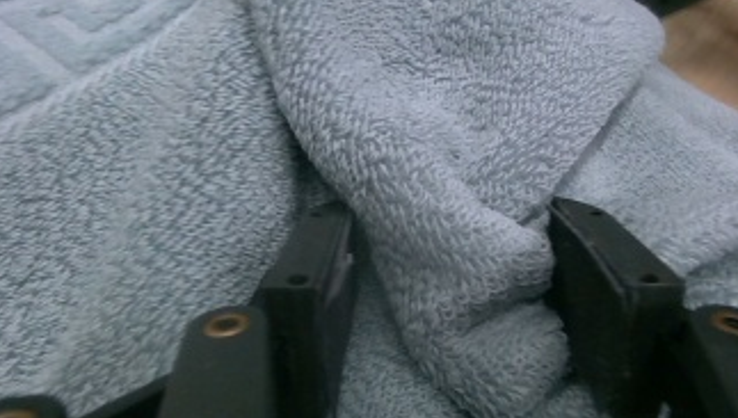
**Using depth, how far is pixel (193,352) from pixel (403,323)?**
0.041 m.

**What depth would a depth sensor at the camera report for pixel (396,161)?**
0.094 m.

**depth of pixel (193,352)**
0.065 m.

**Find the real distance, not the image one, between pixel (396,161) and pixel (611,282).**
0.043 m.

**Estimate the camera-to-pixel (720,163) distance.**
0.129 m.

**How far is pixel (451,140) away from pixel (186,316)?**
0.063 m.

